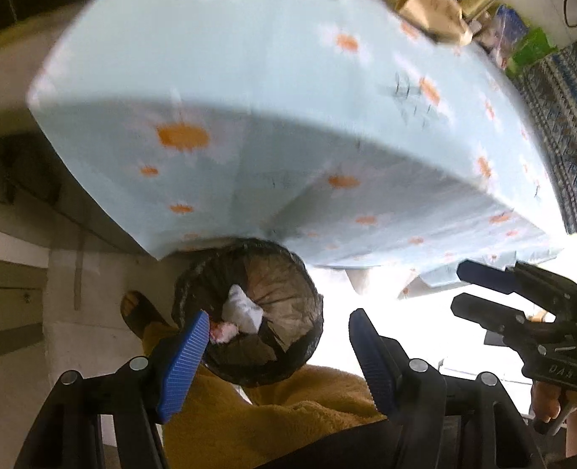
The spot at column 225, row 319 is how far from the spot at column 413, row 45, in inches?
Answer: Approximately 20.3 in.
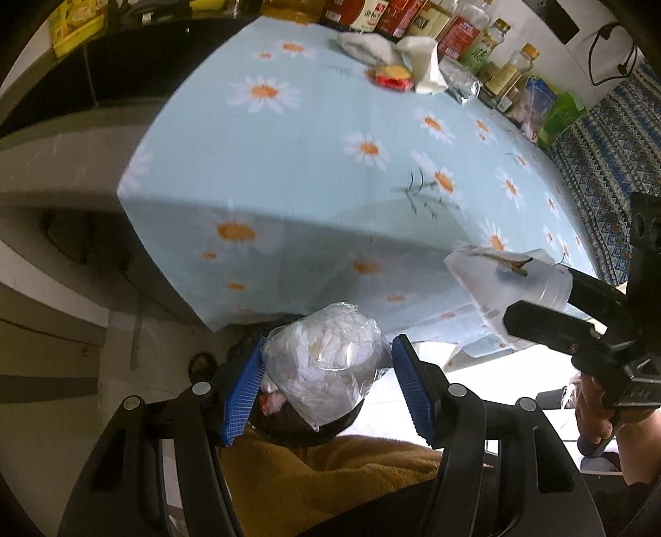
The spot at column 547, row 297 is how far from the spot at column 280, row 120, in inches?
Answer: Approximately 7.9 in.
